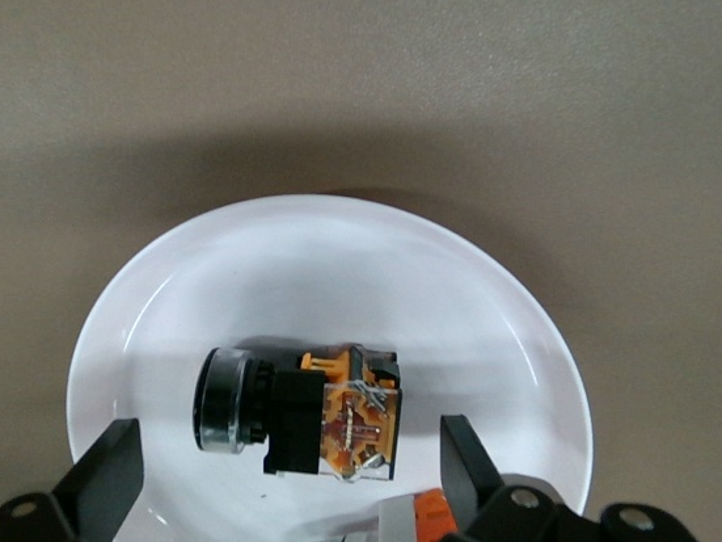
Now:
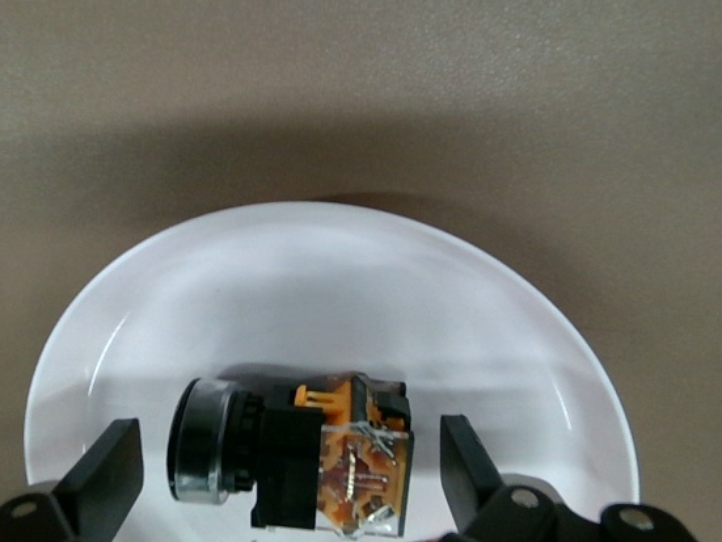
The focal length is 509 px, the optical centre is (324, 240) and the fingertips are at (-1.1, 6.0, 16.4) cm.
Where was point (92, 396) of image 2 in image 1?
[124, 367]
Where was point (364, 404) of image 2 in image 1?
[361, 369]
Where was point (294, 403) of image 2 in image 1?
[300, 367]
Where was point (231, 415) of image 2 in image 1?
[246, 378]
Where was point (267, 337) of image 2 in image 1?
[277, 313]
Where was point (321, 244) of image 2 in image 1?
[325, 232]
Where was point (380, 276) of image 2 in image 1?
[376, 260]
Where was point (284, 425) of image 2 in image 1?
[292, 385]
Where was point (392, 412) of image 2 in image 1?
[384, 374]
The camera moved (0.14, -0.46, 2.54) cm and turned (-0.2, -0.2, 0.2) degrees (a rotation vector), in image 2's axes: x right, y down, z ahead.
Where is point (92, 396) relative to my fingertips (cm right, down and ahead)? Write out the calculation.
Same point in image 1: (124, 367)
Lens distortion: small
With the camera's turn undone = (124, 367) rotated by (0.2, 0.2, -0.2) degrees = (127, 366)
Disparity in x = 127 - 92 = 35 px
Pixels from centre = 127 - 324 = -197 px
Depth = (focal length * move right - pixels from centre * move ahead) / disparity = (509 * 0.14 - (-197) * 2.54) / 35 = (71.26 - (-500.38)) / 35 = 571.64 / 35 = 16.3 cm
Right of the camera = (x - centre x) * depth / focal length = (92 - 324) * 16.3 / 509 = -7.4 cm
Down from the camera = (y - centre y) * depth / focal length = (396 - 240) * 16.3 / 509 = 5.0 cm
Offset = (right, down, depth) - fingertips = (-7.4, 5.0, 16.3) - (-1.1, 6.0, 16.4) = (-6.3, -1.0, -0.1) cm
If I closed now, would that point be between the fingertips? no
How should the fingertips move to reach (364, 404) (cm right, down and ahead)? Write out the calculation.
Same point in image 1: (361, 369)
Lens distortion: small
With the camera's turn undone = (361, 369) rotated by (0.2, 0.2, -0.2) degrees = (363, 367)
Disparity in y = 367 - 404 = -37 px
Pixels from centre = 367 - 240 = 127 px
Depth = (focal length * move down - pixels from centre * move ahead) / disparity = (509 * (-0.46) - 127 * 2.54) / (-37) = (-234.14 - 322.58) / (-37) = -556.72 / (-37) = 15.0 cm
Right of the camera = (x - centre x) * depth / focal length = (364 - 324) * 15.0 / 509 = 1.2 cm
Down from the camera = (y - centre y) * depth / focal length = (404 - 240) * 15.0 / 509 = 4.8 cm
Offset = (right, down, depth) - fingertips = (1.2, 4.8, 15.0) - (-1.1, 6.0, 16.4) = (2.3, -1.2, -1.4) cm
If I closed now, would that point be between the fingertips? maybe
